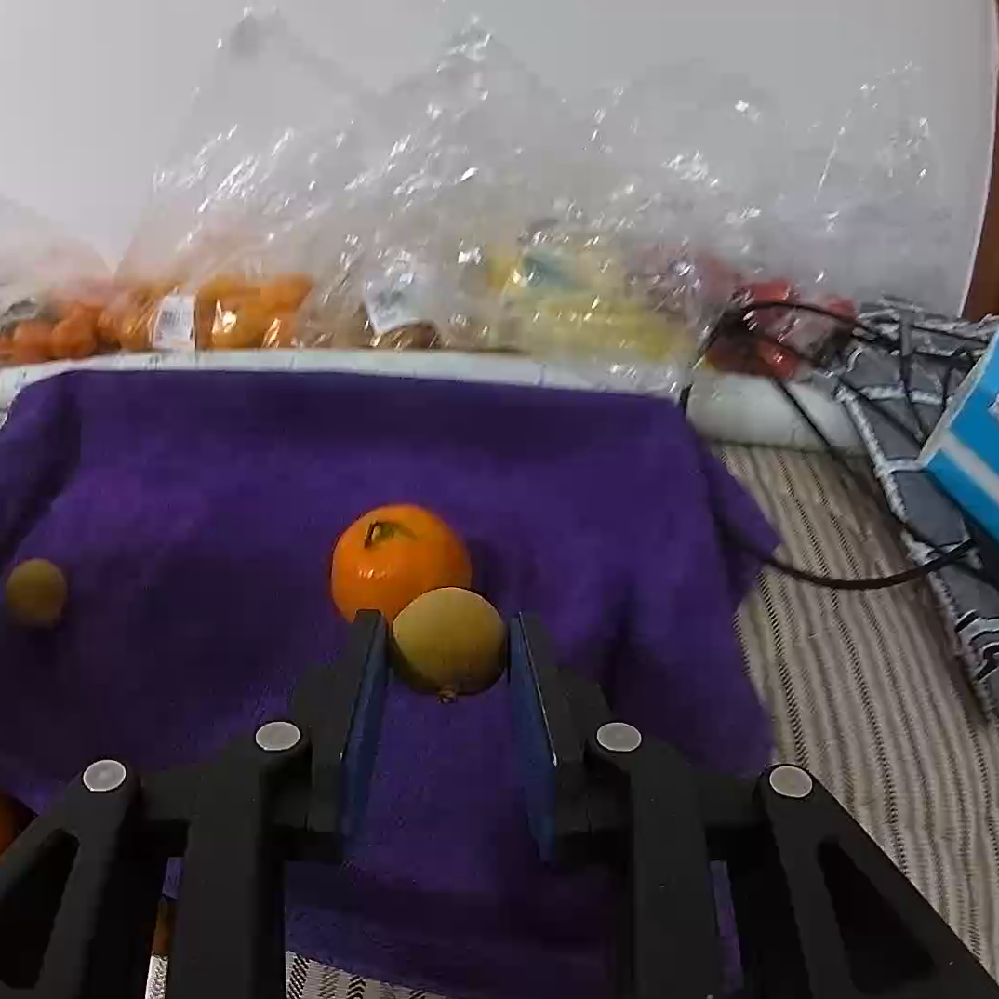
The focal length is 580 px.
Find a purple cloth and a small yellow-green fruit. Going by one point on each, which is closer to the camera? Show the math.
Purple cloth: at (192, 506), depth: about 23.8 cm
Small yellow-green fruit: at (449, 632), depth: about 11.1 cm
Comparison: 11.1 < 23.8
Closer to the camera: small yellow-green fruit
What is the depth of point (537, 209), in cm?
28.8
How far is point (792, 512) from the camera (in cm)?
21.9
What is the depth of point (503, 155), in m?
0.285
